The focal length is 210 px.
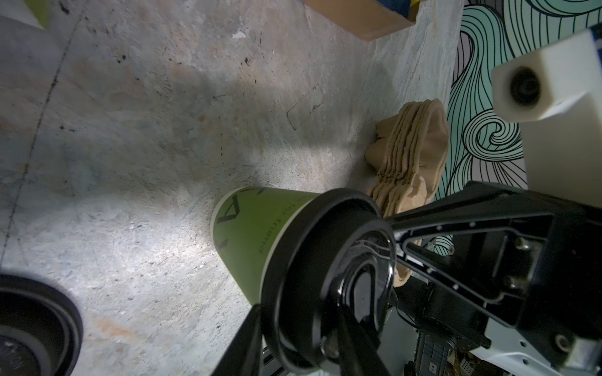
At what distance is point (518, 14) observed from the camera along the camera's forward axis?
0.450m

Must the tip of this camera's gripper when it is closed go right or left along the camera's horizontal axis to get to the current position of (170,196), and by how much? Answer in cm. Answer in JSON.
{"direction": "left", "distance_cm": 8.8}

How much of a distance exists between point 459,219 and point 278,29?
19.2cm

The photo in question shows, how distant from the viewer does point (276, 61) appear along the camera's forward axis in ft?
0.606

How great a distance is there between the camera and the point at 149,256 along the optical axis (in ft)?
0.483

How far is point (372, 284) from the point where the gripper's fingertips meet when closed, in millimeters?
39

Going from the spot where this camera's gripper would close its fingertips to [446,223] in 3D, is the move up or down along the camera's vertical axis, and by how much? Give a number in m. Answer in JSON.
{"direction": "up", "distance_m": 0.034}

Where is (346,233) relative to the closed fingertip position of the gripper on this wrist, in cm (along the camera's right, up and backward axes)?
(2.1, 3.6, 0.8)

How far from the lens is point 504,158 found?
49.9 cm

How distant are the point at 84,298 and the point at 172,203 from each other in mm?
70

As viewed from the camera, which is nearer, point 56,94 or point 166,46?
point 56,94

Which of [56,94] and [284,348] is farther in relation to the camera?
[56,94]

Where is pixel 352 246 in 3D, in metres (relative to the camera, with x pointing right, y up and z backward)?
(0.024, -0.021, -0.089)

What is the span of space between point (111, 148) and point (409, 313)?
0.434 m

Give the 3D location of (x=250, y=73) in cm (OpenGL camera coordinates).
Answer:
(-3.7, 9.1, -17.2)

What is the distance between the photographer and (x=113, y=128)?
0.406ft

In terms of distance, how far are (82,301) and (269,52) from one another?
211 millimetres

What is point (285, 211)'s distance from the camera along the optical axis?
0.109 meters

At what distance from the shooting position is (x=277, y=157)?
20.3cm

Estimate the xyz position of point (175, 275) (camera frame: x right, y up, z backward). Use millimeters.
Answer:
(-92, -59, -161)

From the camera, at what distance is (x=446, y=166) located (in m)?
0.586

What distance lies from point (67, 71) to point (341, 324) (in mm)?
174

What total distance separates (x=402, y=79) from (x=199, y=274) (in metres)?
0.376

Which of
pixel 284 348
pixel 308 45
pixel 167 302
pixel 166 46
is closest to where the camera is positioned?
pixel 284 348

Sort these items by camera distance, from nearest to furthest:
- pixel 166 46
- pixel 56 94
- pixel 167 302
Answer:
pixel 56 94 < pixel 166 46 < pixel 167 302

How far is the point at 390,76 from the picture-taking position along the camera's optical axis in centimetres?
31.1

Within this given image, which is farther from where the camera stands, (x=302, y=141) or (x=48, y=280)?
(x=302, y=141)
